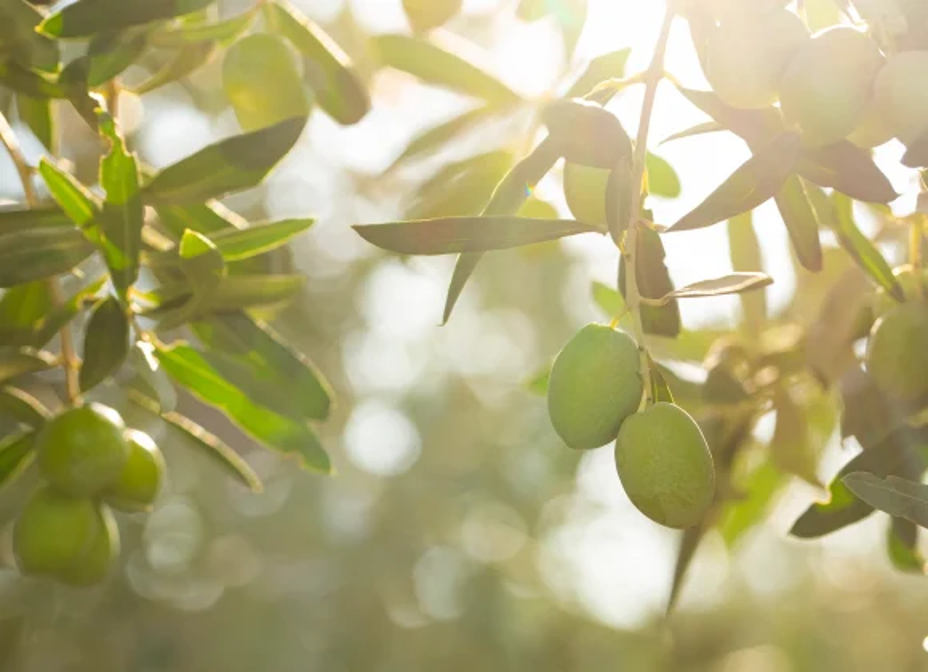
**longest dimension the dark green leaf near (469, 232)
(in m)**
approximately 0.045 m

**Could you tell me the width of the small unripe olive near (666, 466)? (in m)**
approximately 0.017 m

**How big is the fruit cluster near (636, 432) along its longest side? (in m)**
approximately 0.041 m

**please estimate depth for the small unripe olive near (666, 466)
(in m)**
approximately 0.298 m

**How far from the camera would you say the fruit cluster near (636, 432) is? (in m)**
approximately 0.303 m

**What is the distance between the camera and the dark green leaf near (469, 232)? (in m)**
approximately 0.314 m

